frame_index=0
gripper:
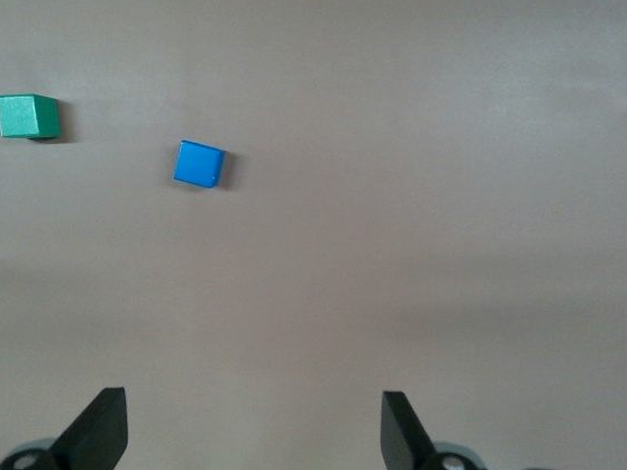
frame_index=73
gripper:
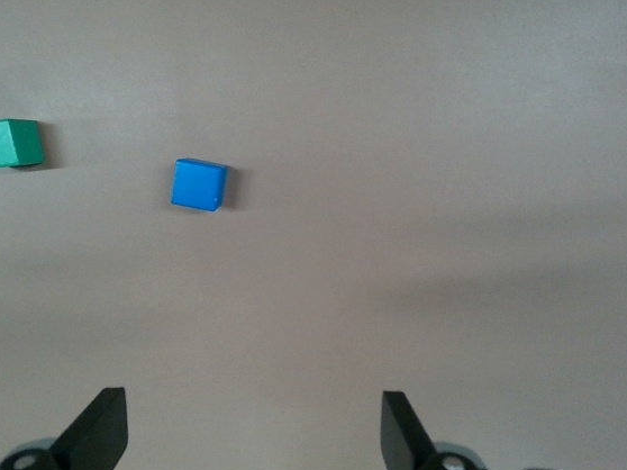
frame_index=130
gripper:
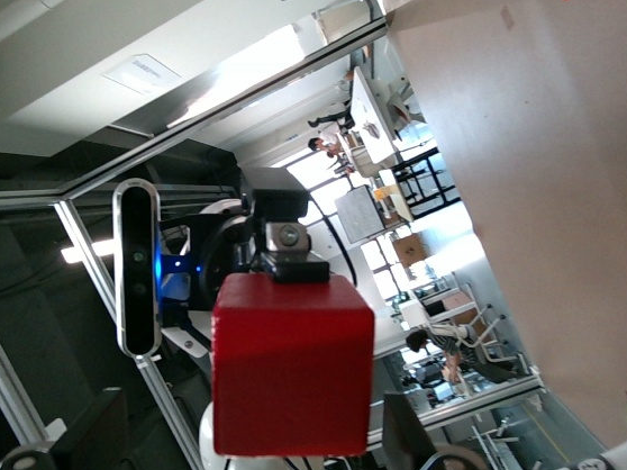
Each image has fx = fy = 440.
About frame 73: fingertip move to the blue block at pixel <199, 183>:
Left by 81 millimetres, up by 88 millimetres, forward by 319 millimetres.
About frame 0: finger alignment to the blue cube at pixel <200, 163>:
Left by 92 millimetres, up by 114 millimetres.
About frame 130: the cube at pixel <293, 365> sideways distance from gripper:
Right by 12 millimetres.
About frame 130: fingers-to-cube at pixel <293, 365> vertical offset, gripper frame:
Up by 33 millimetres.
